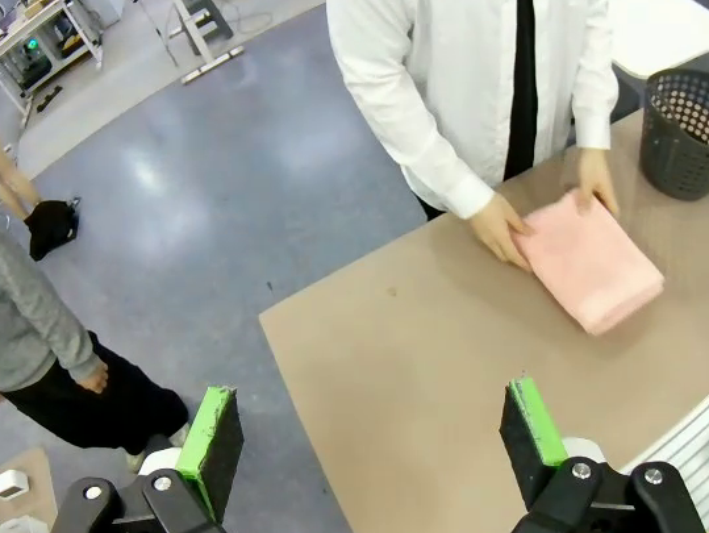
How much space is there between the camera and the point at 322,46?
2877 millimetres

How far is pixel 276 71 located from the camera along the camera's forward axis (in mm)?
2837

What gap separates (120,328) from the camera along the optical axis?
2116 mm

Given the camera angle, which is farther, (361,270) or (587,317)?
(361,270)

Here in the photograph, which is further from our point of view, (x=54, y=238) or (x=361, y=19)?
(x=54, y=238)

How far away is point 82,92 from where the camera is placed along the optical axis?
3.485m

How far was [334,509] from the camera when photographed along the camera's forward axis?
5.035 feet

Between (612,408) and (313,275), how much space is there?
4.825 ft

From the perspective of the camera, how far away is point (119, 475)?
1.724 m

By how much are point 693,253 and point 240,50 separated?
3.088 metres

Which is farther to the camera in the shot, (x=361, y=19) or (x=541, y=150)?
(x=541, y=150)

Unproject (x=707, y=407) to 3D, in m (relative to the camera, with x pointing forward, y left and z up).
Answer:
(0.638, -0.607, -0.246)

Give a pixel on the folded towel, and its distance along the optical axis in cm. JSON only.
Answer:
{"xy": [592, 262], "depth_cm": 76.5}

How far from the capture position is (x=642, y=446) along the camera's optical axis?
0.642 meters

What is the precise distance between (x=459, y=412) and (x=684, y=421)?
1.313 feet

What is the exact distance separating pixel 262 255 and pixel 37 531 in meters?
1.488

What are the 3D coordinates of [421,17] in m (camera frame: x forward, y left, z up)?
(0.664, -0.101, 0.385)

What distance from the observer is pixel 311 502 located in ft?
5.135
